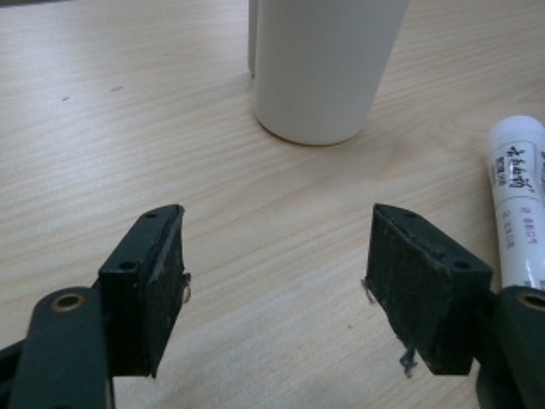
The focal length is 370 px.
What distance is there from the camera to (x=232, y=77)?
265 mm

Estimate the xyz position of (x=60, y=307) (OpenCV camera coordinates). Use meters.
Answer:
(-0.038, 0.018, 0.063)

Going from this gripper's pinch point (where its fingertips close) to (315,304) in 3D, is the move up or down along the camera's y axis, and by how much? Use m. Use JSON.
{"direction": "down", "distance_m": 0.030}

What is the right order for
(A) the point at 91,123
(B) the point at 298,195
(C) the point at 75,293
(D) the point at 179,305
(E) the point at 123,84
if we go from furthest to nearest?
(E) the point at 123,84 → (A) the point at 91,123 → (B) the point at 298,195 → (D) the point at 179,305 → (C) the point at 75,293

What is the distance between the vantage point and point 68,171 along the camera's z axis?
0.170 m

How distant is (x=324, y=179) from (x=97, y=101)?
147 millimetres

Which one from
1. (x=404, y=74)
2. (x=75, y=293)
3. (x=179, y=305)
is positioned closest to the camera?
(x=75, y=293)

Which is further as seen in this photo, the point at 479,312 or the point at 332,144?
the point at 332,144

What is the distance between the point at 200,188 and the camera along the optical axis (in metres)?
0.173

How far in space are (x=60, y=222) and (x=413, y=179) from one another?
0.559 ft

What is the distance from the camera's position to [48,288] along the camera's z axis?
4.87 inches

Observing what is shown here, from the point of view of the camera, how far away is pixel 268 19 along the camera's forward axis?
0.176m

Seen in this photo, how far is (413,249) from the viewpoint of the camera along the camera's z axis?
0.267ft

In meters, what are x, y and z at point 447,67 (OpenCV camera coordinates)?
(0.146, -0.115, 0.319)

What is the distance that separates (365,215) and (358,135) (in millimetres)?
69

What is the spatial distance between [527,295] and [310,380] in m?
0.069

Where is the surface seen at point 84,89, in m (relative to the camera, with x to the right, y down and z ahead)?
(-0.122, -0.075, 0.229)

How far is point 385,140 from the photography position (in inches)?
8.81

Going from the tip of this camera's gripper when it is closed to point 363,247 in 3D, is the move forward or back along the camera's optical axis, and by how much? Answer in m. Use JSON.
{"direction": "forward", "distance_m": 0.046}

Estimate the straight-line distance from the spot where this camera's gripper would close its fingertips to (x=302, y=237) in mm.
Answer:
47

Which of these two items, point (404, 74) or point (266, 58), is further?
point (404, 74)

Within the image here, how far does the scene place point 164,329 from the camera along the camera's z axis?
0.080m

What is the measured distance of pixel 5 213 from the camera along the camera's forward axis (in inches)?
5.73

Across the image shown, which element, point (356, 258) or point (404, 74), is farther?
point (404, 74)

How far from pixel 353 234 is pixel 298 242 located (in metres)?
0.025

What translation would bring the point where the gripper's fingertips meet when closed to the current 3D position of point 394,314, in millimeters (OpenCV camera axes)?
(26, 19, -24)

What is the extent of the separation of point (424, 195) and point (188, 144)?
12.5cm
